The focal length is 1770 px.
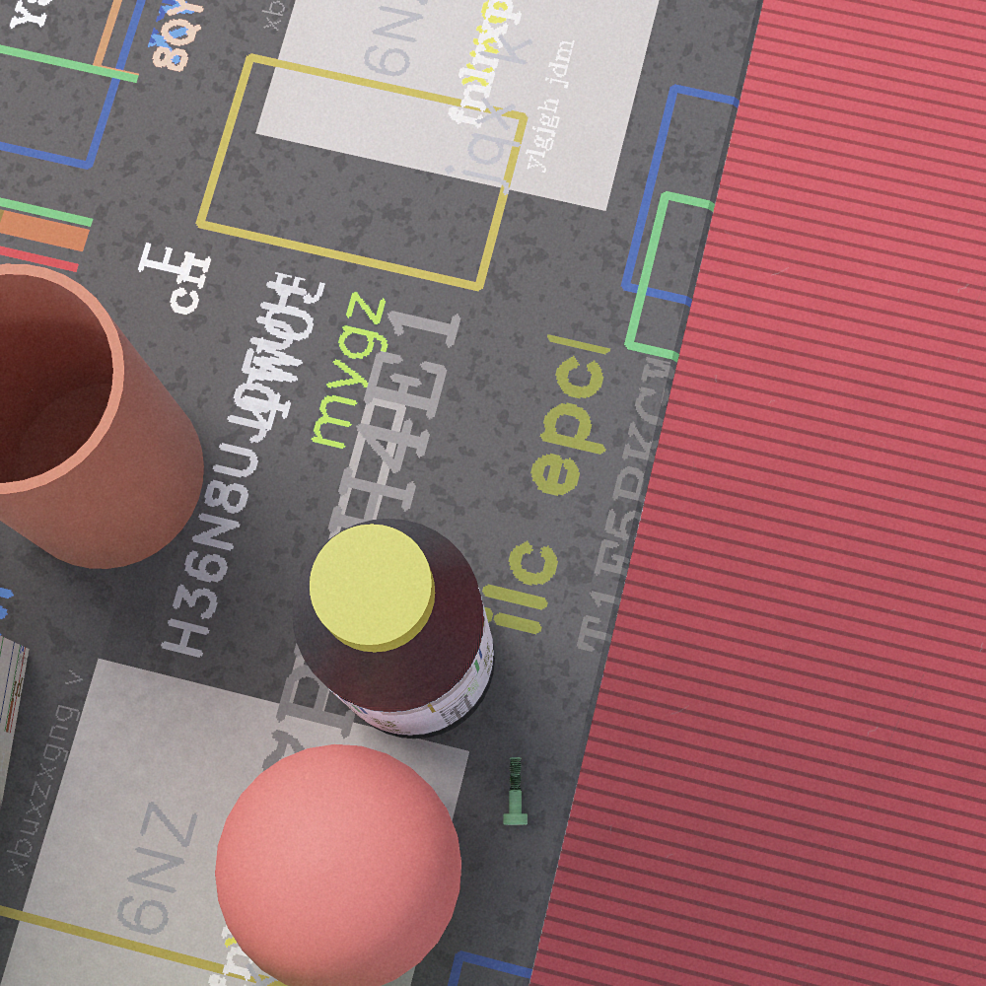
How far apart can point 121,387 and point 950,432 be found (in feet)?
3.791

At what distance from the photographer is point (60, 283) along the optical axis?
486 mm

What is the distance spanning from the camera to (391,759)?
52.0cm

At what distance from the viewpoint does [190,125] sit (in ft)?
2.017

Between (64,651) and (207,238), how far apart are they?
0.484 feet

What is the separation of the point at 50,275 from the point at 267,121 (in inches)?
5.95

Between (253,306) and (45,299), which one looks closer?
(45,299)

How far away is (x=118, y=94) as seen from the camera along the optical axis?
0.618 meters

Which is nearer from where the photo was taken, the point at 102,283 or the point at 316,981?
the point at 316,981

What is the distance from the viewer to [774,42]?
63.39 inches

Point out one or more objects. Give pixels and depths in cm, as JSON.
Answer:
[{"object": "bottle", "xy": [395, 627], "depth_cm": 43.1}, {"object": "bolt", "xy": [515, 796], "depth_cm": 55.4}]

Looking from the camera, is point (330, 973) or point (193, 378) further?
point (193, 378)

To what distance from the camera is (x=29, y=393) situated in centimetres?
57.2

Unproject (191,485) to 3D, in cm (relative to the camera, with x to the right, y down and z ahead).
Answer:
(-9.7, -0.2, 57.2)

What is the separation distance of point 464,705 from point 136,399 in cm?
13.4

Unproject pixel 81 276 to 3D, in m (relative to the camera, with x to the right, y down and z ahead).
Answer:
(-0.140, -0.074, 0.604)

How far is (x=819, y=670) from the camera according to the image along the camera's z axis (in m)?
1.482

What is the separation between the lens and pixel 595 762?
147.2cm
